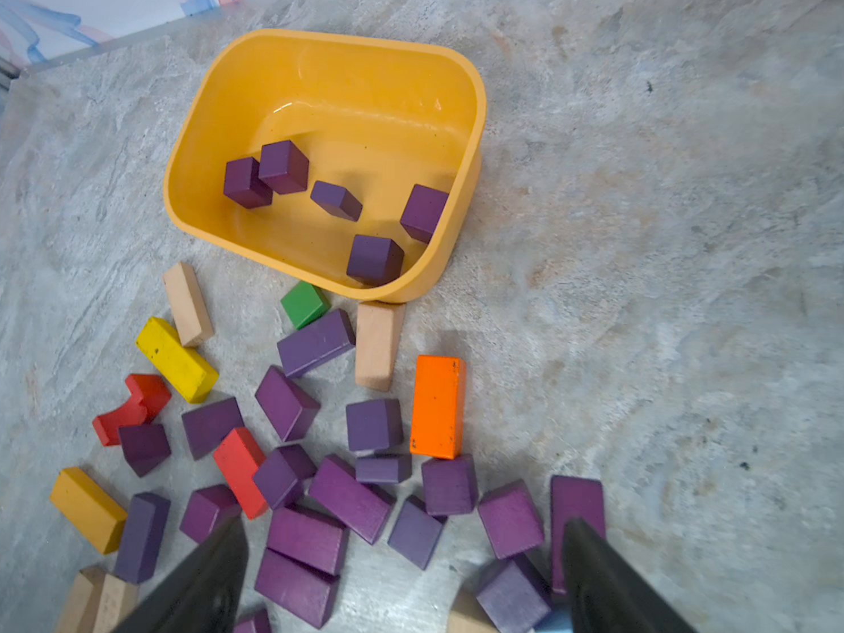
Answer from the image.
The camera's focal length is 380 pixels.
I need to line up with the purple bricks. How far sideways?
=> Roughly 107 mm to the left for the purple bricks.
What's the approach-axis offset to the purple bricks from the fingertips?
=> It's 266 mm.
